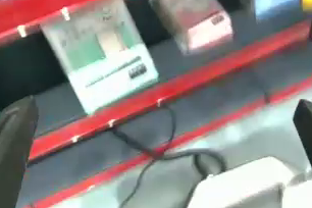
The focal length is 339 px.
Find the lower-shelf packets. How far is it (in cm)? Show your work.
Position in the image: (103, 52)
Opposite edges: (64, 70), (139, 32)
Span in pixels = √((139 − 64)² + (70 − 32)²) = 84 px
True span ≈ 16.9 cm
Distance = focal length × true span / span in pixels = 339 × 16.9 / 84 = 68.2 cm
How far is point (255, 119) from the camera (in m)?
1.25
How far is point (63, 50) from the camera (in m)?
0.65
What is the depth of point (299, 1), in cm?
82.5
